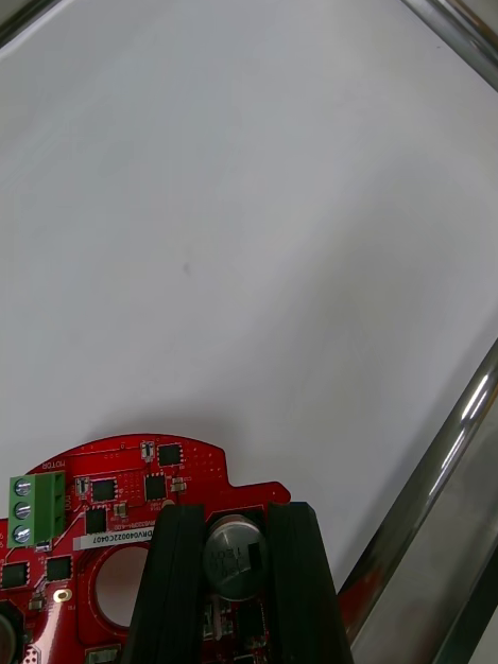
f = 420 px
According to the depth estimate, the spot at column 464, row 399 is 16.6cm from the camera.
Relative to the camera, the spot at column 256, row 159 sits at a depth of 15.7cm.
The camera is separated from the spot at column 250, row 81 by 16.0cm.
